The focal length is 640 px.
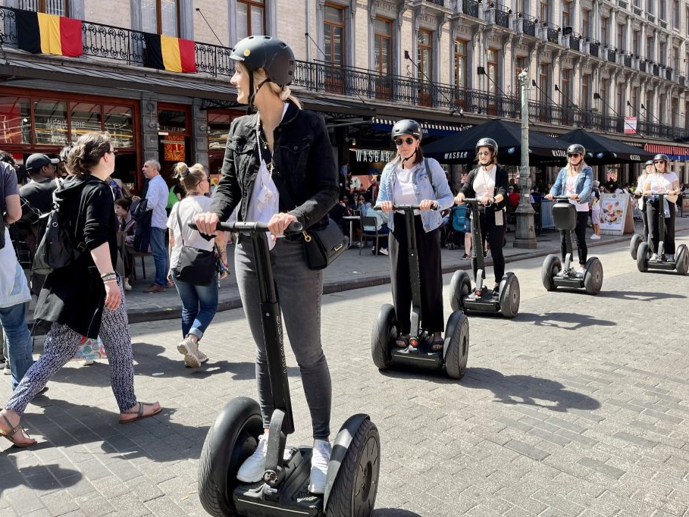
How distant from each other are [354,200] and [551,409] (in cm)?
1349

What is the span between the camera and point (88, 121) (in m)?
14.5

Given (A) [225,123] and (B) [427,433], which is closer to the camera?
(B) [427,433]

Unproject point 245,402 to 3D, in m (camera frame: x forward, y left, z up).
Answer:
(2.74, 0.42, -0.62)

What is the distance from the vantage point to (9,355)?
4.43 metres

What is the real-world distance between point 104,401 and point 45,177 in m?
2.64

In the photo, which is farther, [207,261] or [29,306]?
[29,306]

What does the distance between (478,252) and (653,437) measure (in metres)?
3.06

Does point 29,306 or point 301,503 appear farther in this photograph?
point 29,306

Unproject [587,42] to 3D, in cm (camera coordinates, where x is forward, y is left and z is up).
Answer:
(3392, -1293, 1146)

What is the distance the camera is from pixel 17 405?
144 inches

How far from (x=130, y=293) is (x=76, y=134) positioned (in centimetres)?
709

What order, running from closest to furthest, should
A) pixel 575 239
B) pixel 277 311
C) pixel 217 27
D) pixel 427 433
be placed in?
pixel 277 311, pixel 427 433, pixel 575 239, pixel 217 27

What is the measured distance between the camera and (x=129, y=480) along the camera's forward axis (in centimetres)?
321

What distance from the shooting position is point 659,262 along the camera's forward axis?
10100mm

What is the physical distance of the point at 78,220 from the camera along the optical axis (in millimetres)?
3786

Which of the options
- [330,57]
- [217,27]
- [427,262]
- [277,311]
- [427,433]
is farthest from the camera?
[330,57]

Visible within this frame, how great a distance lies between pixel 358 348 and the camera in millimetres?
5788

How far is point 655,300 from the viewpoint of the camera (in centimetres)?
784

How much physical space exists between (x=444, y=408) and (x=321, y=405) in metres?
1.64

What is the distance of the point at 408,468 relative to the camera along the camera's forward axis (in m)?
3.28

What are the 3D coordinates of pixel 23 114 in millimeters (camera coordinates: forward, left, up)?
(13498, 6756, 3020)

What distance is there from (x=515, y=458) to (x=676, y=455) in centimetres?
87
